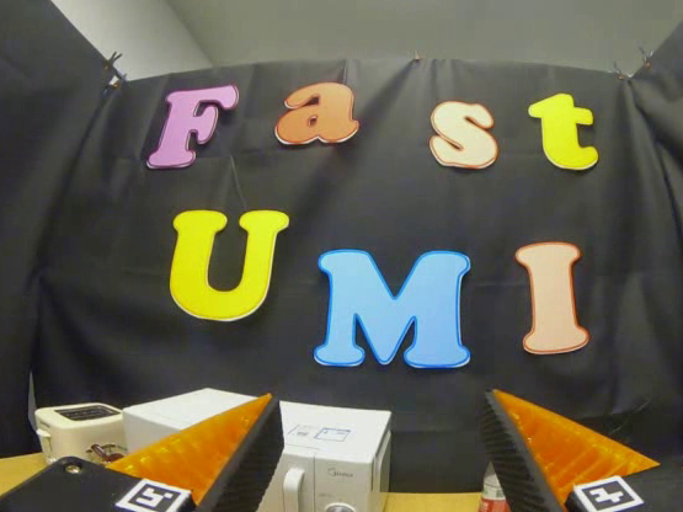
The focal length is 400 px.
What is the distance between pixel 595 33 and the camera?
1.688m

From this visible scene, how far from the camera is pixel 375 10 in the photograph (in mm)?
1913

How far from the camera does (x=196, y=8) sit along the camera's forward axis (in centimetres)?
194.2

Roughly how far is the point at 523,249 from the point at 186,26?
2.610 metres

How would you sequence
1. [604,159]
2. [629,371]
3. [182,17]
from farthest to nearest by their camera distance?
[182,17] → [604,159] → [629,371]

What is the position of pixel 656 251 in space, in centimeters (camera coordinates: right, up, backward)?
(76.4, 0.0, -74.5)

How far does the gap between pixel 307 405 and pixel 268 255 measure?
40.4cm

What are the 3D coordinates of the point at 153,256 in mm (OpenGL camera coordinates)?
(-510, -8, -987)

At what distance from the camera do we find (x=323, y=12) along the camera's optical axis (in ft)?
6.491

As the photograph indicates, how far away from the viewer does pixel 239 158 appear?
103.3 centimetres

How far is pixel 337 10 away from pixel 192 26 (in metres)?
1.011

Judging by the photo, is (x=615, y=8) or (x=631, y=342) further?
(x=615, y=8)

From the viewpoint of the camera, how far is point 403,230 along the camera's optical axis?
2.998 ft

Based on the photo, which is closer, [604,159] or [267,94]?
[604,159]

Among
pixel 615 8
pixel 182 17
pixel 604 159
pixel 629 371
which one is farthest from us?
pixel 182 17

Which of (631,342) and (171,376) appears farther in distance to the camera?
(171,376)

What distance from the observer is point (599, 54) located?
1.846 m

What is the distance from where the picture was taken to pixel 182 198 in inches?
40.20

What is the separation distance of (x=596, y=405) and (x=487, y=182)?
67.1cm

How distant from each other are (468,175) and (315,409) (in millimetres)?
708

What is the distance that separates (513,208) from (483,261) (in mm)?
172

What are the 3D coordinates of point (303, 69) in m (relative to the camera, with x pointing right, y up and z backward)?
(-0.130, 0.648, -1.096)

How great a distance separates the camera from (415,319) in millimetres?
861
